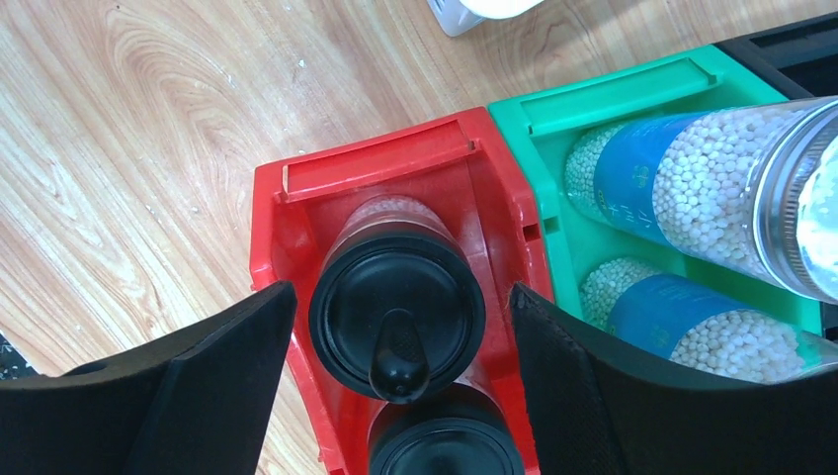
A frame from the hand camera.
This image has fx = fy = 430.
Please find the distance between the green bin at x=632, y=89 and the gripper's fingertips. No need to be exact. It measures 16 cm.
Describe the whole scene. A red bin and a green bin sit side by side on a light wood-grain surface. The red one holds containers with round black lids, and the green one holds clear containers of small white beads with blue labels. Two dark gripper fingers reach in from the bottom of the view, and part of a white object shows at the top.
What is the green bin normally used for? Storing and sorting items
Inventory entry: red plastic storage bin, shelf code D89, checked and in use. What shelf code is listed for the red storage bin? D89
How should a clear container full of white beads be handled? Grip it firmly but gently around its body and keep it steady so the beads don't spill.
